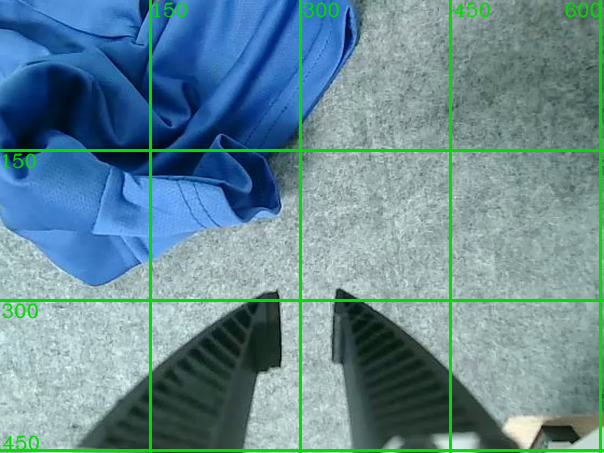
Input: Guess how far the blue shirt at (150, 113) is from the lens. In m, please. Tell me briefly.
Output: Roughly 0.246 metres.
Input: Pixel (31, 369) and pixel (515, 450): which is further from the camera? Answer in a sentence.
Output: My answer is pixel (31, 369).
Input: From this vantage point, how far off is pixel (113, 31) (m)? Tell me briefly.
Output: Somewhere near 0.273 metres.
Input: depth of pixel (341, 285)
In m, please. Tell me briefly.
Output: About 0.258 metres from the camera.
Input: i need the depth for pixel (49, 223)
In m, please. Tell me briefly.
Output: Estimated at 0.196 metres.
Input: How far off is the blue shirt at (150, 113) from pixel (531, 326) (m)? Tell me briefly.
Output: Approximately 0.213 metres.
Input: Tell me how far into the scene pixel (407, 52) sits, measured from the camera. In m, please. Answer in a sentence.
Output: It's 0.235 metres away.
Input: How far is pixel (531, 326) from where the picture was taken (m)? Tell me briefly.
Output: About 0.231 metres.
